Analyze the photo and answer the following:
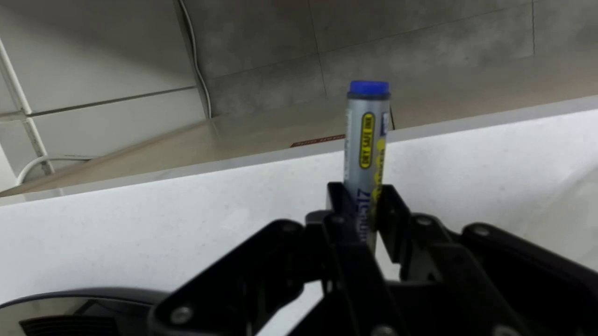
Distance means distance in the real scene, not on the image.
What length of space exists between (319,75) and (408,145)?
0.915 meters

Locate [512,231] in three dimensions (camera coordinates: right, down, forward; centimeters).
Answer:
(16.3, 4.8, 26.4)

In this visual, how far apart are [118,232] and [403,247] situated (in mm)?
318

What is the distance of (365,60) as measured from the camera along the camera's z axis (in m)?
1.083

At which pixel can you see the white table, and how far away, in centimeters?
[177,229], 33.5 centimeters

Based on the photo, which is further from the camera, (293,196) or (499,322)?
(293,196)

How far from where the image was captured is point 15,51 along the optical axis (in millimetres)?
576

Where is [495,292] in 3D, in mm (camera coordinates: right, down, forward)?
(48, 31, 85)

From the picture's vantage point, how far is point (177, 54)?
41.85 inches

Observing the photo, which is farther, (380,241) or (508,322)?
(380,241)

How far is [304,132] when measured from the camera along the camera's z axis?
0.474 meters

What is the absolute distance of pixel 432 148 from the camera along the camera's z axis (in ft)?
0.847

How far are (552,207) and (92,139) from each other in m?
0.759

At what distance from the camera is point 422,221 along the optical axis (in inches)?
5.01

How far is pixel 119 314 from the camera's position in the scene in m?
0.331

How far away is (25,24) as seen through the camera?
603 mm

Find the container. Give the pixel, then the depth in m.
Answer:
(570, 220), 0.252 m

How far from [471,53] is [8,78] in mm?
1095
